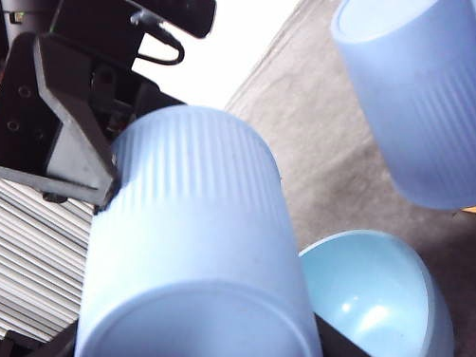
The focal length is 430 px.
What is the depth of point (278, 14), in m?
0.780
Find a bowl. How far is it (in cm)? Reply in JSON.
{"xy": [373, 289], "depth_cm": 26.1}
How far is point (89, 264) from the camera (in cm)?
10.5
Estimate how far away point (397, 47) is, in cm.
17.5
